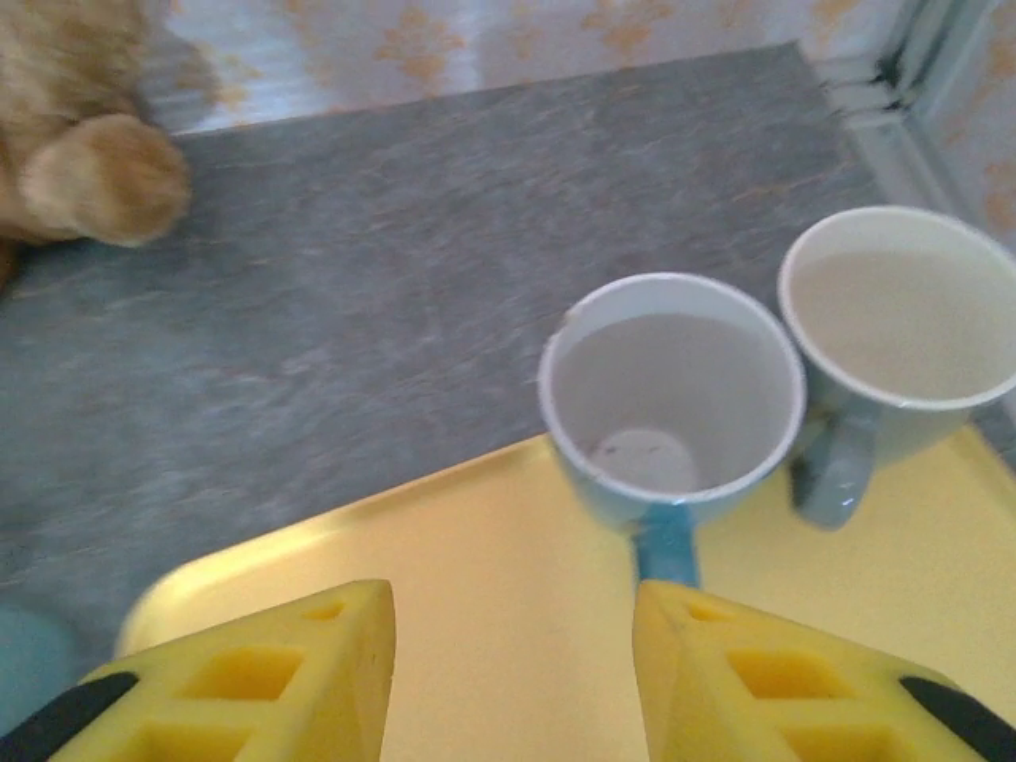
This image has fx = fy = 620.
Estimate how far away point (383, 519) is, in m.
0.291
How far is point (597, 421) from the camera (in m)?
0.271
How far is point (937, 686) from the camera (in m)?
0.062
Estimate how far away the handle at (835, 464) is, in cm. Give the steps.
Actual span ≈ 4.3 cm
Edges: (806, 518), (869, 402)
Span in pixels = √((869 - 806)² + (518 - 402)²) = 132 px
Distance from the camera = focal length × actual span / span in pixels = 620 × 4.3 / 132 = 20.2 cm
